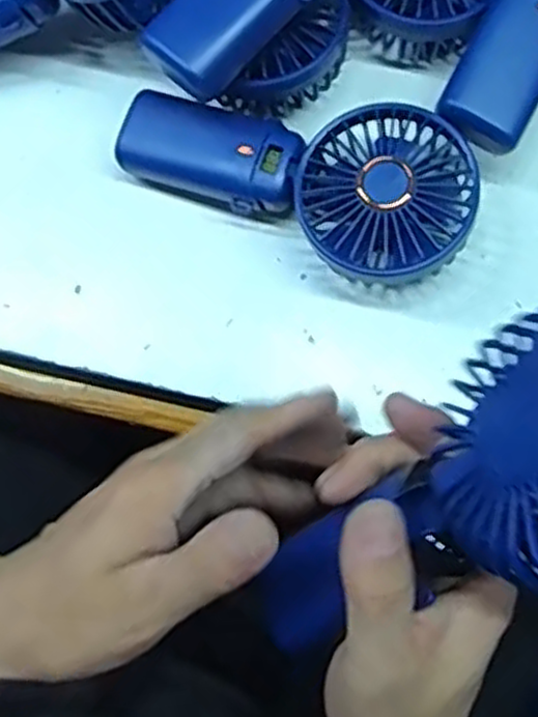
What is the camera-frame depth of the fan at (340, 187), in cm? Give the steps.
Opposite edges: (114, 157), (479, 172)
Real span parallel to the image plane ≈ 18.1 cm
Span in pixels = √((479 − 114)² + (172 − 157)²) = 365 px
Focal length ≈ 800 px
Depth = focal length × real span ÷ span in pixels = 800 × 18.1 ÷ 365 = 39.7 cm
